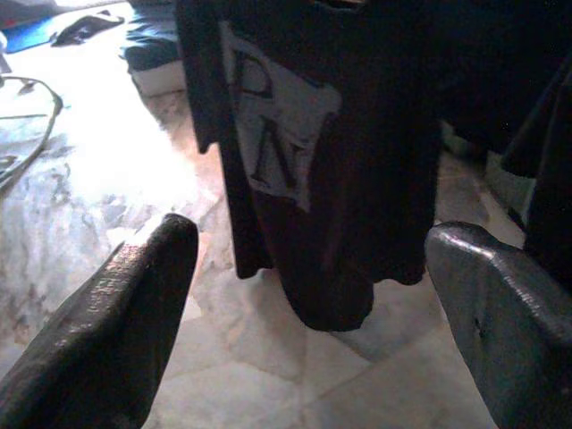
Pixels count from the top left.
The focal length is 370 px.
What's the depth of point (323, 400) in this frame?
roughly 66.8 cm

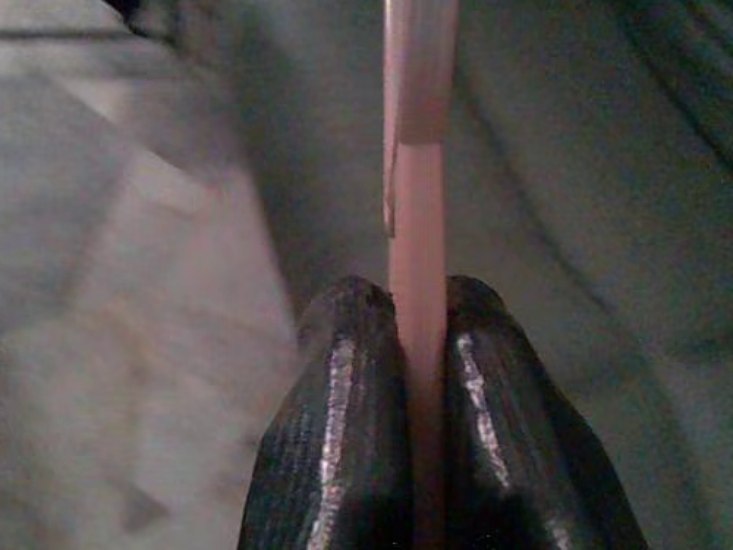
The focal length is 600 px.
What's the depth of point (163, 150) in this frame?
roughly 89.2 cm

